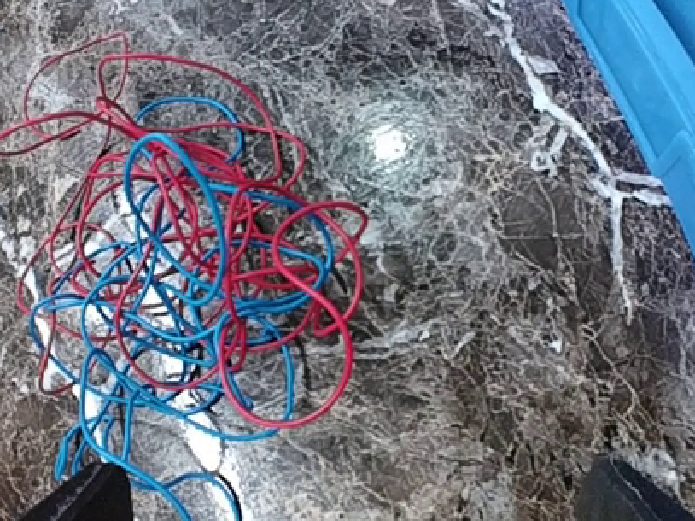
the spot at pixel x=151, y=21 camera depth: 0.274 metres
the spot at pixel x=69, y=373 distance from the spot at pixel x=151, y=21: 0.179 metres
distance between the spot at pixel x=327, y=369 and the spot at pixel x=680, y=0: 0.208 metres
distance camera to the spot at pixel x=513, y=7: 0.225 metres
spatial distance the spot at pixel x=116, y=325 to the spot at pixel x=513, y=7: 0.209 metres
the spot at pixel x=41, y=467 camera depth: 0.217 metres
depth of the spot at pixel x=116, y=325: 0.219 metres
